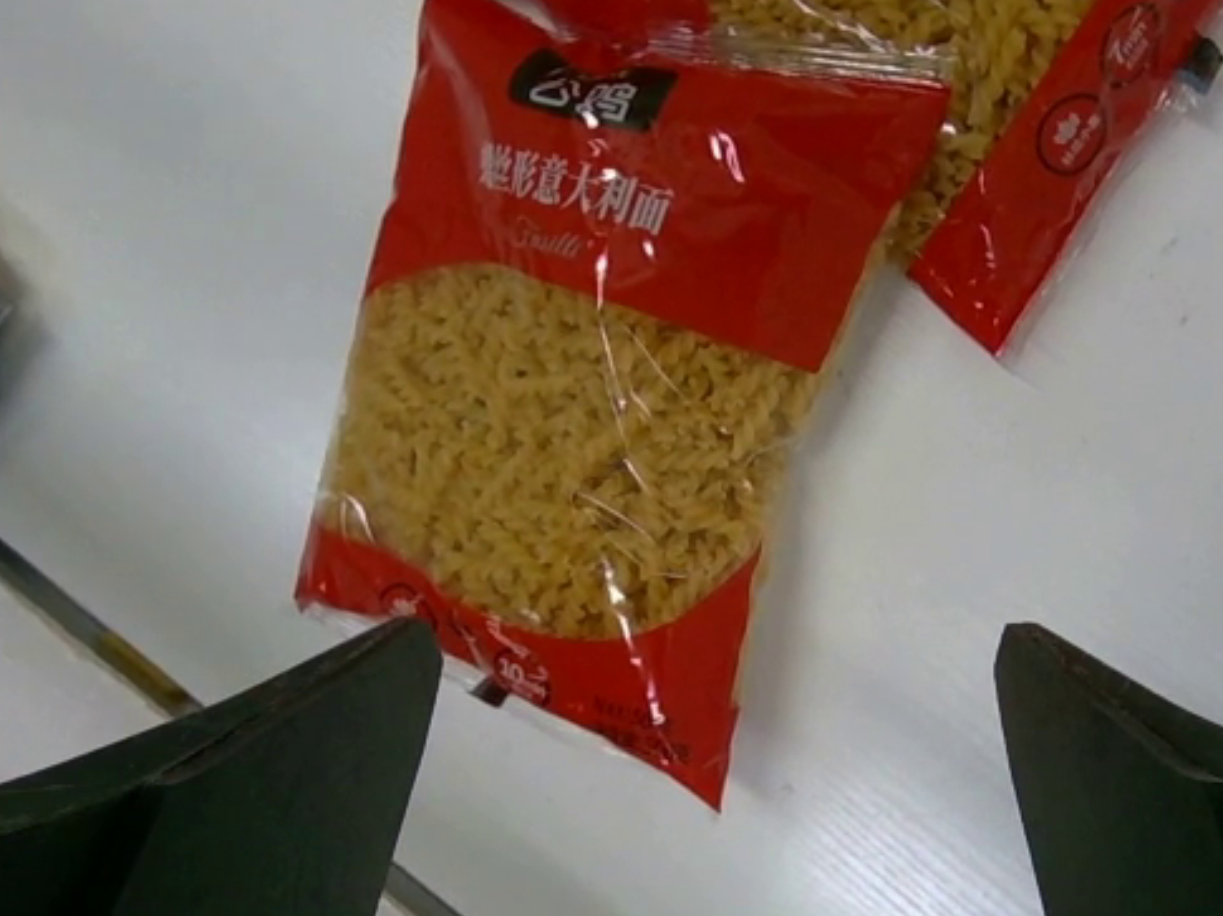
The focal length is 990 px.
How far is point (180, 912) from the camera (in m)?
0.09
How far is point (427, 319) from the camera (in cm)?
32.5
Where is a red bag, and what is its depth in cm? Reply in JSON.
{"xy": [624, 251], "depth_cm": 27.6}
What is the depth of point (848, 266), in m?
0.29
